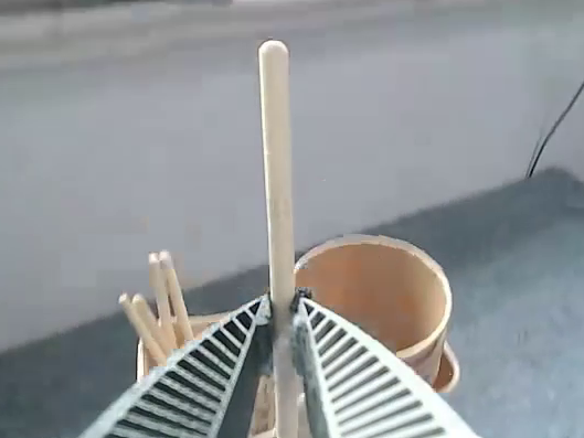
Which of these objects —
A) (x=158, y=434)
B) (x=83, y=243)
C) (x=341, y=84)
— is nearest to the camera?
(x=158, y=434)

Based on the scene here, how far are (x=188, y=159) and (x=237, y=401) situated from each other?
368mm

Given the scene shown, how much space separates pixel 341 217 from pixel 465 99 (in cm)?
19.5

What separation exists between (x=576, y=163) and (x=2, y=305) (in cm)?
75.0

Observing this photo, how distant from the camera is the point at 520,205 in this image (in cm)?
64.0

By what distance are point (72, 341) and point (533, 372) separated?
0.411m

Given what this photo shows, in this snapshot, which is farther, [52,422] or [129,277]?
[129,277]

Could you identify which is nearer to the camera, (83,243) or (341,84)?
(83,243)

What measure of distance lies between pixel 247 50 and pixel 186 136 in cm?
9.0

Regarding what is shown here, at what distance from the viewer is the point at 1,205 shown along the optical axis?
39.2 cm

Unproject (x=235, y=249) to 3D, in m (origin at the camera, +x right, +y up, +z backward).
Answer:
(-0.059, -0.033, -0.522)

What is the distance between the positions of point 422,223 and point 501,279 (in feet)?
0.399

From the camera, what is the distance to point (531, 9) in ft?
1.810

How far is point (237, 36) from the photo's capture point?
40.0 centimetres

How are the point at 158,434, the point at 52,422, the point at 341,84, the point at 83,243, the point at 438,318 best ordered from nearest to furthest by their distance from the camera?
1. the point at 158,434
2. the point at 438,318
3. the point at 52,422
4. the point at 83,243
5. the point at 341,84

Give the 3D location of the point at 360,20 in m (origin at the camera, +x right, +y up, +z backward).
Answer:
(0.060, 0.175, -0.446)

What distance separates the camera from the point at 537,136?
26.51 inches

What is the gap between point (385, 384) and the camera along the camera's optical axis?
0.093 metres

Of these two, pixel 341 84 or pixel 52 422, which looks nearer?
pixel 52 422

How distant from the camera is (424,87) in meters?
0.537

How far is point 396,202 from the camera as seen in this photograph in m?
0.604

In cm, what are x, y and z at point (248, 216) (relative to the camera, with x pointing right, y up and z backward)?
(-4.4, 0.2, -51.0)

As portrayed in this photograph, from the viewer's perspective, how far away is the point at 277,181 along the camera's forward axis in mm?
118
